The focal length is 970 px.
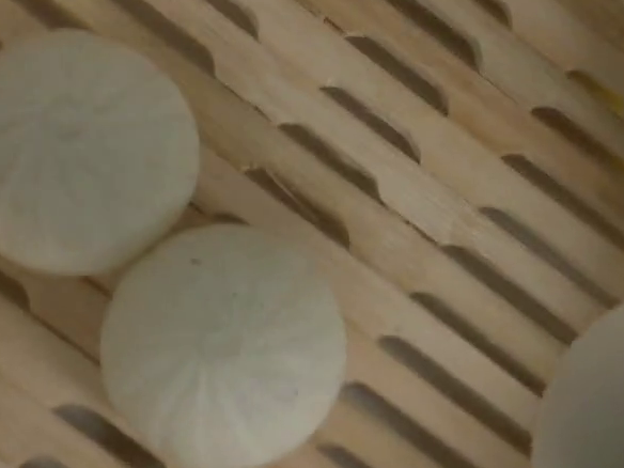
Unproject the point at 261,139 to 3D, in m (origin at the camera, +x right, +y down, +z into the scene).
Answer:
(-0.012, -0.022, 0.230)

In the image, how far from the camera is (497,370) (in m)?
0.225

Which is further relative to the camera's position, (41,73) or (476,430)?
(476,430)

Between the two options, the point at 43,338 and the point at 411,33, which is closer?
the point at 43,338

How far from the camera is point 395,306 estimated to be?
22.6 cm

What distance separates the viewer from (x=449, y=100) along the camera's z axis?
0.780 ft

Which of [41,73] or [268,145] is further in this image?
[268,145]

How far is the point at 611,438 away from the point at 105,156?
123mm

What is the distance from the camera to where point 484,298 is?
0.749 feet

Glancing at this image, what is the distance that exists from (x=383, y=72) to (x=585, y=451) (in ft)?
0.462

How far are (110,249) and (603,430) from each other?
0.381 ft

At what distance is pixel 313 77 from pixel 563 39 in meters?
0.062

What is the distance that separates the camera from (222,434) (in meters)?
0.191

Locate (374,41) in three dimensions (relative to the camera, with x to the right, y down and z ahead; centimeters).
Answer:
(1.5, -4.7, 24.0)

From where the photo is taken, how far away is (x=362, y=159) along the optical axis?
0.771 ft

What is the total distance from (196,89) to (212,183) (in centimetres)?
2.2

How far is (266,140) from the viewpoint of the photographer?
0.756ft

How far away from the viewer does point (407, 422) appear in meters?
0.226

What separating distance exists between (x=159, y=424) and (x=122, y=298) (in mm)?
27

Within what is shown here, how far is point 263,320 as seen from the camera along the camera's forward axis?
19.5 centimetres

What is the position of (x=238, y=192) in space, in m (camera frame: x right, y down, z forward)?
(-0.017, -0.010, 0.228)
